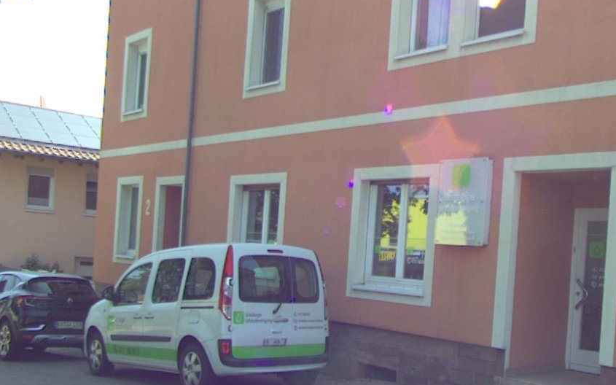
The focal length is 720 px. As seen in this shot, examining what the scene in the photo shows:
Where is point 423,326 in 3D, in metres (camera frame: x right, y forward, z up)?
(1.35, 8.36, -1.51)

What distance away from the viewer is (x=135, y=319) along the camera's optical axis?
8169 millimetres

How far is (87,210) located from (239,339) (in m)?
8.60

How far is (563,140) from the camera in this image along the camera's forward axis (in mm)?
7280

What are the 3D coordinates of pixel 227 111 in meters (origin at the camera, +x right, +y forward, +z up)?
(-1.28, 11.81, 1.23)

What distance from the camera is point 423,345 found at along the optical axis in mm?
8373

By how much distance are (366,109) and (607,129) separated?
325 cm

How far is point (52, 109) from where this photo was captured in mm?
26999

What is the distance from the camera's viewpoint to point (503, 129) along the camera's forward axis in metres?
7.84

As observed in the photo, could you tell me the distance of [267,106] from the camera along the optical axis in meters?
11.0

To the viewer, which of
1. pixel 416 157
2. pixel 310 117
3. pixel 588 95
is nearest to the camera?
pixel 588 95

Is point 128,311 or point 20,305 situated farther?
point 20,305

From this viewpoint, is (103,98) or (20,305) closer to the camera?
(20,305)

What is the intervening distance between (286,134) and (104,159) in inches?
232

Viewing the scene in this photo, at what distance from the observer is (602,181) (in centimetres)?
696

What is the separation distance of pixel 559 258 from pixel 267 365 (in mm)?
3740

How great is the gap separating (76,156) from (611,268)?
40.4 feet

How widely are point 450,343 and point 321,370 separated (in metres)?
2.23

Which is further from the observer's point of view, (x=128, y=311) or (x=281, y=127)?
(x=281, y=127)

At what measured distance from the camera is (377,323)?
29.3 ft

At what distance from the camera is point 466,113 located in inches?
323

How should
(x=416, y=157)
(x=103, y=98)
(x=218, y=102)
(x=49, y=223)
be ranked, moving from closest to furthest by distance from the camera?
(x=416, y=157)
(x=218, y=102)
(x=103, y=98)
(x=49, y=223)

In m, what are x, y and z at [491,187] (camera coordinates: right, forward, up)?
(2.03, 8.04, 0.05)
